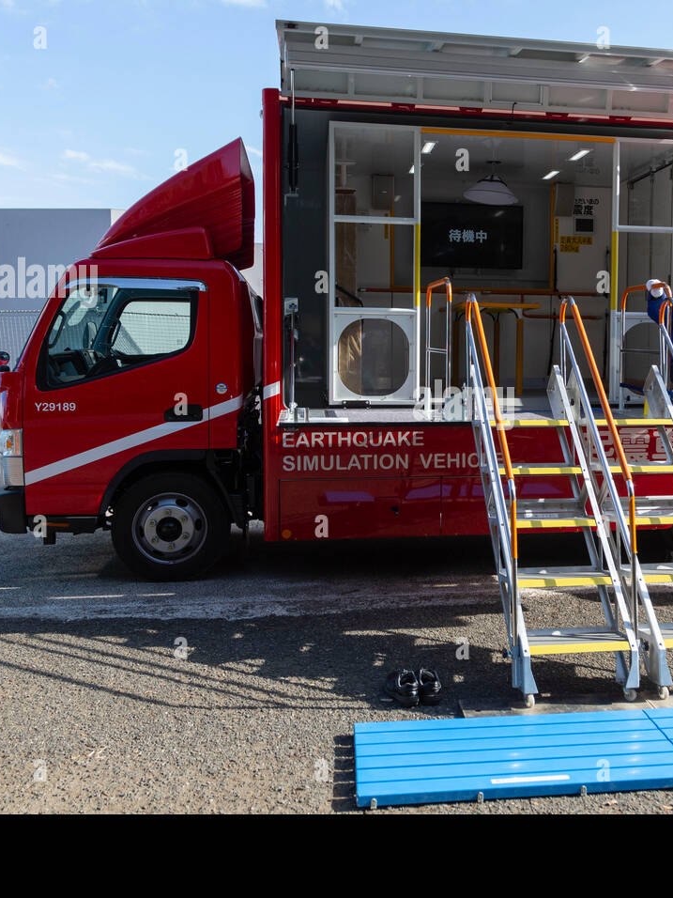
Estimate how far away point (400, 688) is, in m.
4.539
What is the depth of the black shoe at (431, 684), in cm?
456.2
